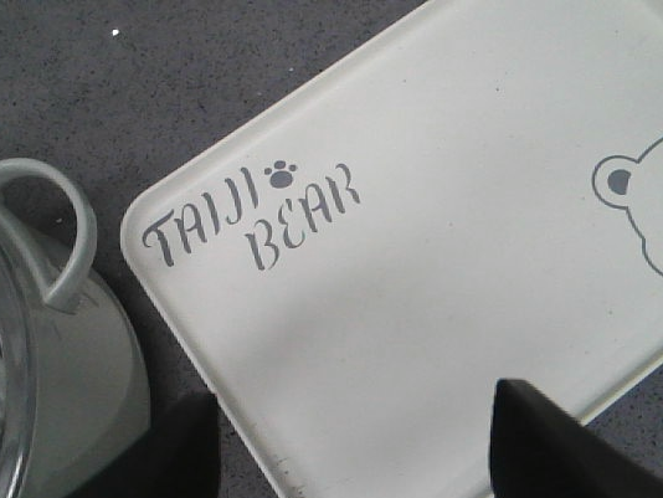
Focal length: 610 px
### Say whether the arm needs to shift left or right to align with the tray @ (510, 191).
For the tray @ (510, 191), it's right.

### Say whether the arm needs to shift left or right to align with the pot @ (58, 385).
For the pot @ (58, 385), it's left.

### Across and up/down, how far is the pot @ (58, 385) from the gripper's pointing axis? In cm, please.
Shift 11.7 cm to the left and 6.2 cm down.

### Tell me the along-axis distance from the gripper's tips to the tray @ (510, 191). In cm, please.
Around 27.1 cm to go.

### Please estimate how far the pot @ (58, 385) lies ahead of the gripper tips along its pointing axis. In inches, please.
The pot @ (58, 385): 4.6 in.

